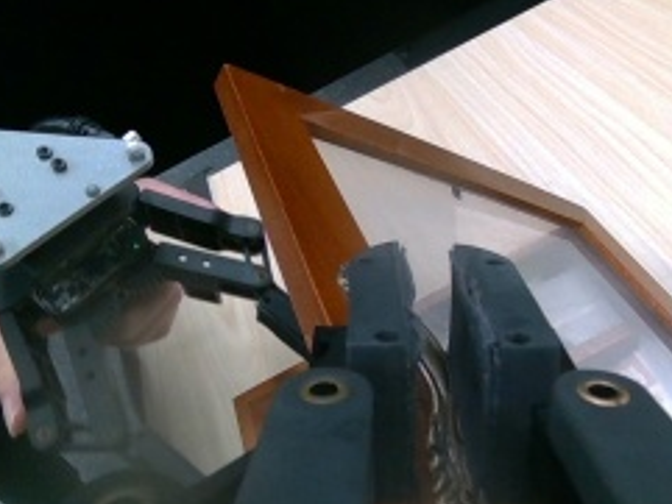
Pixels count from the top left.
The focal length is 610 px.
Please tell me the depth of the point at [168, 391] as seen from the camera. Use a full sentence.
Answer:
The camera is separated from the point at [168, 391] by 15.8in.
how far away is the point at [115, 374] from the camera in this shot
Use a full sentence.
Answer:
The point at [115, 374] lies at roughly 9.1in from the camera.
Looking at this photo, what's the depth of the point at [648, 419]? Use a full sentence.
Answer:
The photo places the point at [648, 419] at a depth of 2.5in.
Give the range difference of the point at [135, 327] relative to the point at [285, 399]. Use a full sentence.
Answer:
The distance from the camera to the point at [135, 327] exceeds that to the point at [285, 399] by 8.2in.
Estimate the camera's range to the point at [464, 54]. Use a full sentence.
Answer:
The range from the camera to the point at [464, 54] is 20.4in.
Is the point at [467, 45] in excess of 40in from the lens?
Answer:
No
